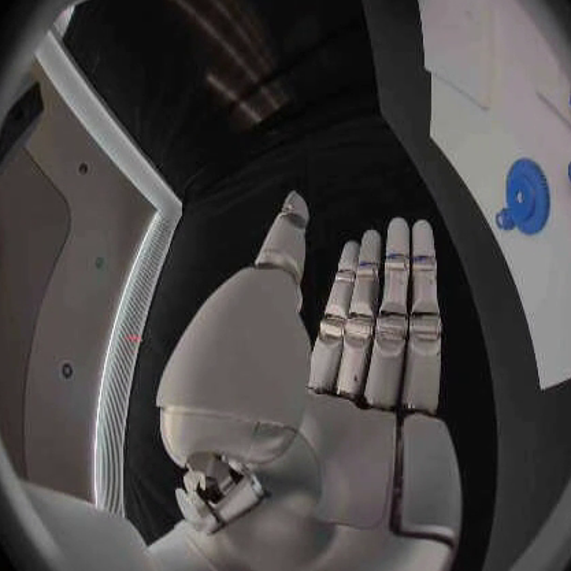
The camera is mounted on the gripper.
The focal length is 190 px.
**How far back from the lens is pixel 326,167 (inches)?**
Looks like 42.1in.

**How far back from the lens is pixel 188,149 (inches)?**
Looks like 56.3in.

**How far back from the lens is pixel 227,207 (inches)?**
Looks like 55.3in.

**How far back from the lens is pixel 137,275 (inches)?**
Looks like 54.5in.

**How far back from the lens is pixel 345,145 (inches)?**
Looks like 42.0in.

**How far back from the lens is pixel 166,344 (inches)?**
Looks like 47.4in.

